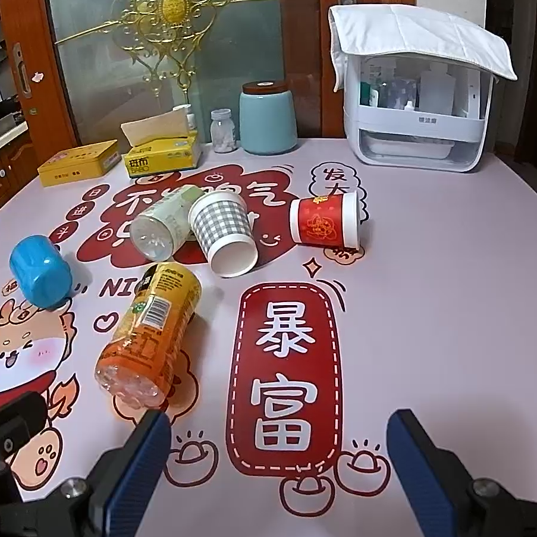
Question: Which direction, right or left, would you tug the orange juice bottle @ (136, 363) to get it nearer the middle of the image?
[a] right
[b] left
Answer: a

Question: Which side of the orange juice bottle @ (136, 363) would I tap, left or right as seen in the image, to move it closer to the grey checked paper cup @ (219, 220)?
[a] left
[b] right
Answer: a

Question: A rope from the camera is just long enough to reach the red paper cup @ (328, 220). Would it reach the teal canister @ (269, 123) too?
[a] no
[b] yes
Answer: a

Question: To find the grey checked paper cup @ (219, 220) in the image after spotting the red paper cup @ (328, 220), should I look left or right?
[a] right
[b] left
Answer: b

